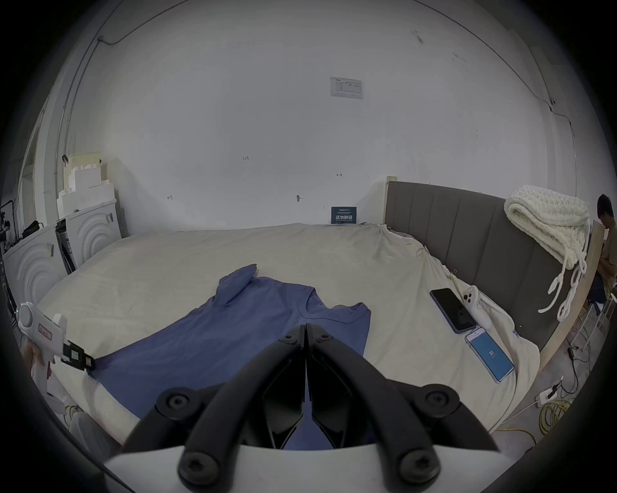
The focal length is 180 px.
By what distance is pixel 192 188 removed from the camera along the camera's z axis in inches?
42.56

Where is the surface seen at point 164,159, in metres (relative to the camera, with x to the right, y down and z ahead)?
(-1.078, -0.651, 0.976)

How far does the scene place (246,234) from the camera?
3.281 ft

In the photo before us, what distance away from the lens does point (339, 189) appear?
115.4 centimetres

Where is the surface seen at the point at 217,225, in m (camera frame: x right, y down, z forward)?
(-0.647, -0.153, 1.186)

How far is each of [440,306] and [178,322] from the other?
2.182 feet

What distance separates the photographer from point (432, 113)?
3.095 feet

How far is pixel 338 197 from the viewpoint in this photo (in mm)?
1175

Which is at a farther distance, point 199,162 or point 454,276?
point 199,162

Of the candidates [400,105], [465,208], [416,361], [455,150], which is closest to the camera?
[416,361]

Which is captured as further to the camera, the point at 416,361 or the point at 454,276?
the point at 454,276

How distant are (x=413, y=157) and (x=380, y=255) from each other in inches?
36.46

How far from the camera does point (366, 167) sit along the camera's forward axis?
1.108m

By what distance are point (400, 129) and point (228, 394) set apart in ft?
4.809

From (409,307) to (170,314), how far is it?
0.623 metres

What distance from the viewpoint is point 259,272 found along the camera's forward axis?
59.1 cm

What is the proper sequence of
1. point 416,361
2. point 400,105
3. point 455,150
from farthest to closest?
point 455,150 → point 400,105 → point 416,361

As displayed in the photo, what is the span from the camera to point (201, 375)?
0.784ft

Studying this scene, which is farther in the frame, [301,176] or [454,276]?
[301,176]

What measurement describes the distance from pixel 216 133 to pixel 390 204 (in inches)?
48.05

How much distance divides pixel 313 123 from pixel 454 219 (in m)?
0.971

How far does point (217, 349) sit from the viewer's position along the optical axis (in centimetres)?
29.9

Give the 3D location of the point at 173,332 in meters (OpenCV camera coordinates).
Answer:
(-0.315, 0.197, 0.317)
